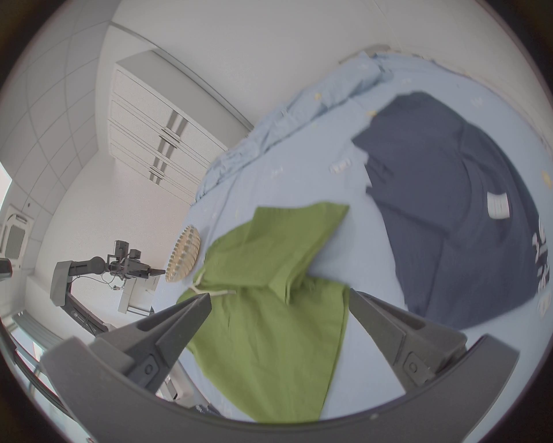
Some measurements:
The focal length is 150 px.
Prompt: What is the depth value of the surface at (304, 167)?
Response: 0.39 m.

Prompt: what is distance between the surface at (325, 281) and the surface at (230, 126)
Response: 1.71 m.

Prompt: Tell me how far into the scene the surface at (158, 160) sits, measured from the camera.
Response: 1.50 m.

Prompt: How far from the camera would you say the surface at (397, 160) is?
Response: 0.20 m.

Prompt: the surface at (270, 99) further from lens than the surface at (325, 281)
Return a boolean.
Response: True

